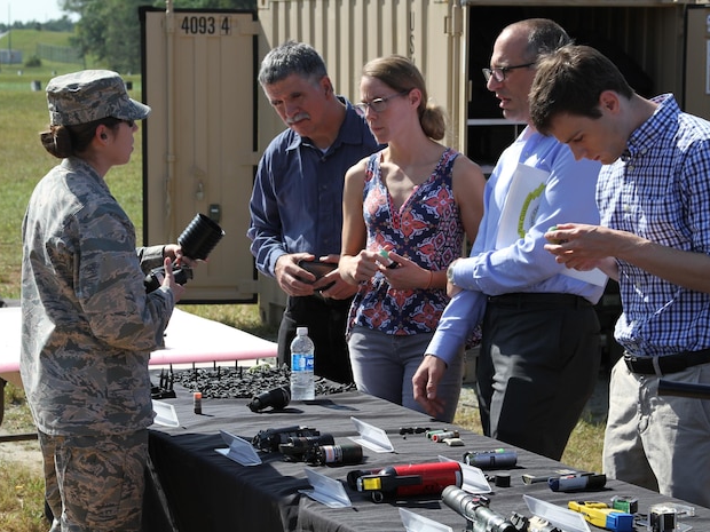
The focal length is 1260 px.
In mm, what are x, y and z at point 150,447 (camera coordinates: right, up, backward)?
(-618, -551, -3794)

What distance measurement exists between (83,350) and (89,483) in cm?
38

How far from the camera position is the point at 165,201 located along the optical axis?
31.7 ft

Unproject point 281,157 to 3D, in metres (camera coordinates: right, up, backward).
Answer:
(-0.29, 0.43, -4.96)

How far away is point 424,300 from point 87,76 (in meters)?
1.38

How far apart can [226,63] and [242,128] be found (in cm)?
52

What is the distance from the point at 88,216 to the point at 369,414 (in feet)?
3.51

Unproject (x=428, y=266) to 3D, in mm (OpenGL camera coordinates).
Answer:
(248, 0, -4218)

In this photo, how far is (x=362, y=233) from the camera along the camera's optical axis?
4.50 m

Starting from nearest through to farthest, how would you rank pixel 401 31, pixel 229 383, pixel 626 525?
1. pixel 626 525
2. pixel 229 383
3. pixel 401 31

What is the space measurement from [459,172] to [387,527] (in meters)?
1.71

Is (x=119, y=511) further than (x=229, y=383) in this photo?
No

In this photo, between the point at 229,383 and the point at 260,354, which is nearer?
the point at 229,383

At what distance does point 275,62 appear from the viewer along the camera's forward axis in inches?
183

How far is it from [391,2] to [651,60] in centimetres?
183

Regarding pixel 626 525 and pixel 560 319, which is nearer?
pixel 626 525

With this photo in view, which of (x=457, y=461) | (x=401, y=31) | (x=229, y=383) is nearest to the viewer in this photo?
(x=457, y=461)

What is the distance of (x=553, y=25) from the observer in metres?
3.88

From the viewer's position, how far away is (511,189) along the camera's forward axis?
3765mm

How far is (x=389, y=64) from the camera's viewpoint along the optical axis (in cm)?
424

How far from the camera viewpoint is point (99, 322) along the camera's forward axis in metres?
3.41

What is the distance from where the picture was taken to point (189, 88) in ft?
32.0

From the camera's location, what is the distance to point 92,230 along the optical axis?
3.39 m
